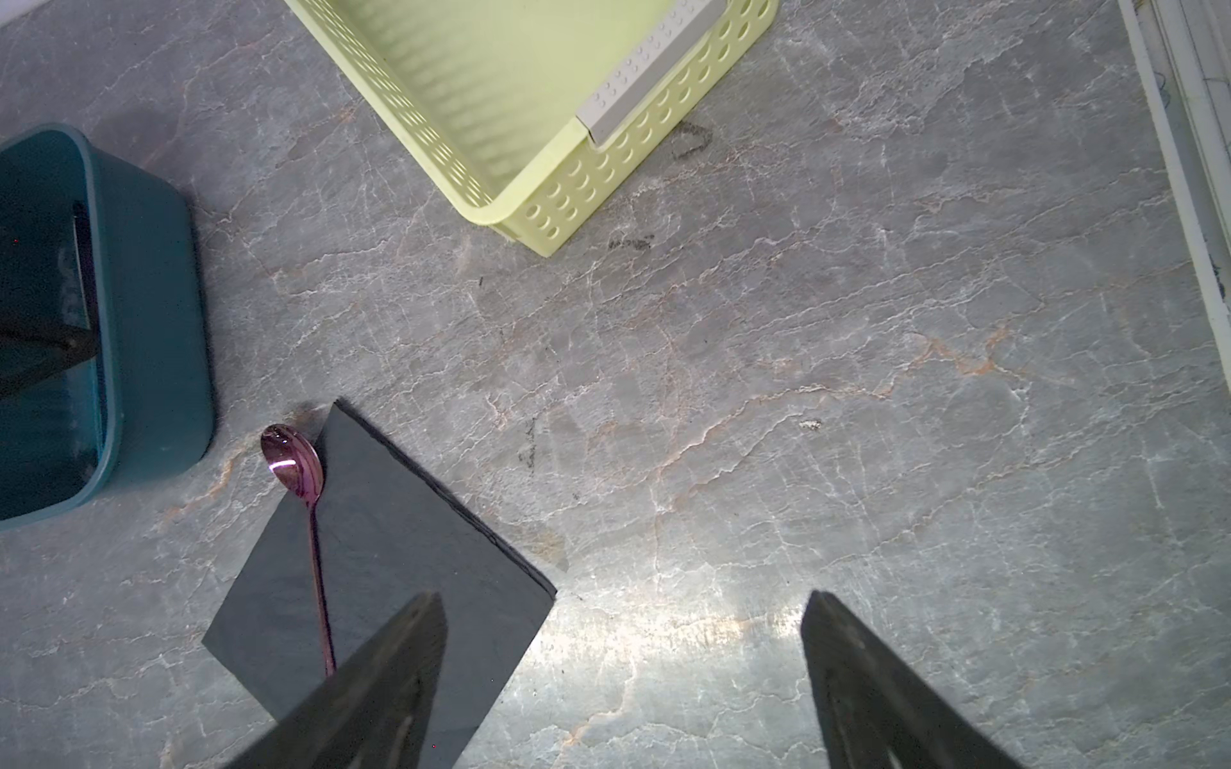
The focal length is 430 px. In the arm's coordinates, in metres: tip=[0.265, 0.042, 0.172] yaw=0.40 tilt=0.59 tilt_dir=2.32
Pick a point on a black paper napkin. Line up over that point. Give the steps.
Black paper napkin: pixel (404, 543)
Spot straight below the gripper: (679, 488)
Offset right in the picture: about -0.182 m
Offset up in the picture: about -0.039 m
Picture right, in the arm's axes = (cos(yaw), sin(yaw)) = (cos(0.40), sin(0.40)) = (0.921, 0.389)
Picture up, in the arm's axes = (-sin(yaw), cos(yaw)) = (-0.389, 0.921)
Move = offset right * picture right + offset up * picture up = -0.182 * (0.921, 0.389) + (-0.039) * (-0.389, 0.921) = (-0.152, -0.107) m
Target = tip + move = (0.265, 0.042) + (-0.152, -0.107) = (0.113, -0.065) m
Distance to move = sqrt((-0.152)^2 + (-0.107)^2) = 0.186 m
Already lined up (within 0.02 m)? 0.186 >= 0.02, so no
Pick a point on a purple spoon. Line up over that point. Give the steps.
Purple spoon: pixel (288, 452)
Spot straight below the gripper: (679, 488)
Offset right in the picture: about -0.260 m
Offset up in the picture: about 0.016 m
Picture right, in the arm's axes = (cos(yaw), sin(yaw)) = (cos(0.40), sin(0.40)) = (0.921, 0.389)
Picture up, in the arm's axes = (-sin(yaw), cos(yaw)) = (-0.389, 0.921)
Move = offset right * picture right + offset up * picture up = -0.260 * (0.921, 0.389) + 0.016 * (-0.389, 0.921) = (-0.246, -0.086) m
Target = tip + move = (0.265, 0.042) + (-0.246, -0.086) = (0.019, -0.044) m
Distance to move = sqrt((-0.246)^2 + (-0.086)^2) = 0.261 m
Already lined up (within 0.02 m)? 0.261 >= 0.02, so no
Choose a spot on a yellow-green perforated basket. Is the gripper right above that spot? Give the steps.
Yellow-green perforated basket: pixel (476, 75)
Spot straight below the gripper: (679, 488)
Offset right in the picture: about -0.134 m
Offset up in the picture: about 0.253 m
Picture right, in the arm's axes = (cos(yaw), sin(yaw)) = (cos(0.40), sin(0.40)) = (0.921, 0.389)
Picture up, in the arm's axes = (-sin(yaw), cos(yaw)) = (-0.389, 0.921)
Move = offset right * picture right + offset up * picture up = -0.134 * (0.921, 0.389) + 0.253 * (-0.389, 0.921) = (-0.222, 0.181) m
Target = tip + move = (0.265, 0.042) + (-0.222, 0.181) = (0.043, 0.223) m
Distance to move = sqrt((-0.222)^2 + 0.181^2) = 0.286 m
Lined up (within 0.02 m)? 0.286 >= 0.02, so no
